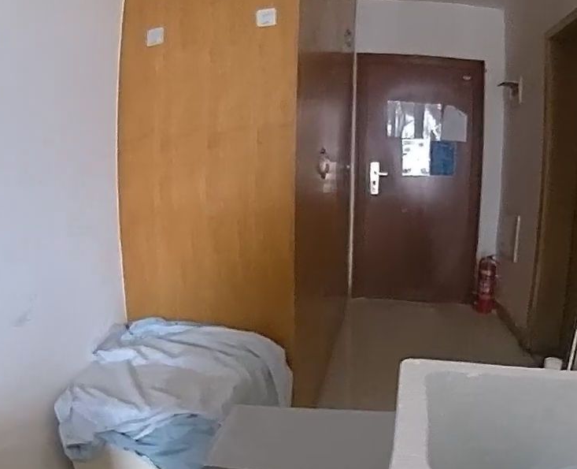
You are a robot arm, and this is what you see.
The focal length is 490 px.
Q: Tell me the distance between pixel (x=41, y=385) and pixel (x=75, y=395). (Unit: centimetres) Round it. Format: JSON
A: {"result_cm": 10}
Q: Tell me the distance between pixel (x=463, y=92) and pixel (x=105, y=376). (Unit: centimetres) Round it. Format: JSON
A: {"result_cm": 345}
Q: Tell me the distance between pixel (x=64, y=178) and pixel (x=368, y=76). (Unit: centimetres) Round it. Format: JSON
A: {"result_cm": 304}
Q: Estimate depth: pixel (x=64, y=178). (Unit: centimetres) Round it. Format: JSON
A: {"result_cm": 126}
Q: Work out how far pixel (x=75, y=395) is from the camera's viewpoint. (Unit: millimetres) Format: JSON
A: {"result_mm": 1144}
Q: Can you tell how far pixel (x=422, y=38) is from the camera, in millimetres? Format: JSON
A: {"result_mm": 3680}
